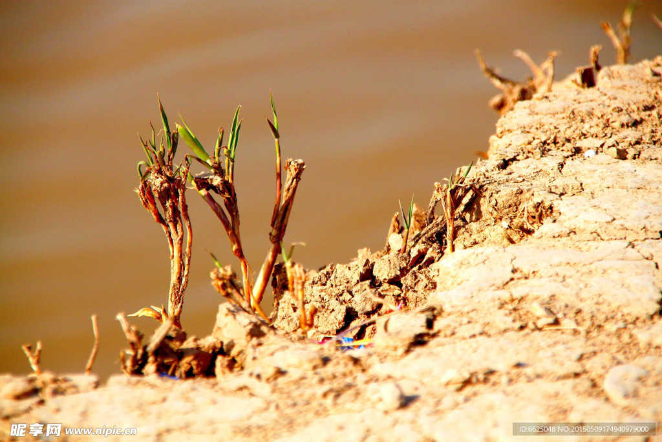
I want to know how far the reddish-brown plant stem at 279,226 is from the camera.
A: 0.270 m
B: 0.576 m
B
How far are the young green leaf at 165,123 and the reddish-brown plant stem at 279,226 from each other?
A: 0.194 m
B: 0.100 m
B
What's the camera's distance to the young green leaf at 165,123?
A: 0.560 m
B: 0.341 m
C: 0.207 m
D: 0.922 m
A
